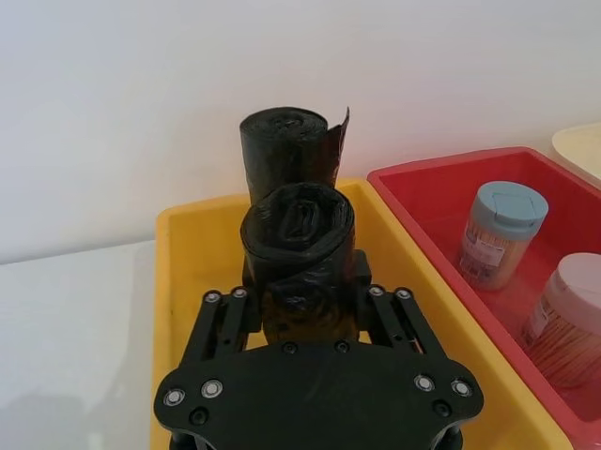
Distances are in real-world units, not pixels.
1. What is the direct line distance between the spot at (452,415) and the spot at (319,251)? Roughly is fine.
7 cm
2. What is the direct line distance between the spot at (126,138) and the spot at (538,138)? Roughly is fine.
45 cm
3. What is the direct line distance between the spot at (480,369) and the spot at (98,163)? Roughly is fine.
33 cm
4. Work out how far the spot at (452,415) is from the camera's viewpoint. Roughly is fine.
9 cm
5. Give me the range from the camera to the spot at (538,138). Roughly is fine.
44 cm
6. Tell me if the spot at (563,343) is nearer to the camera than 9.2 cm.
no
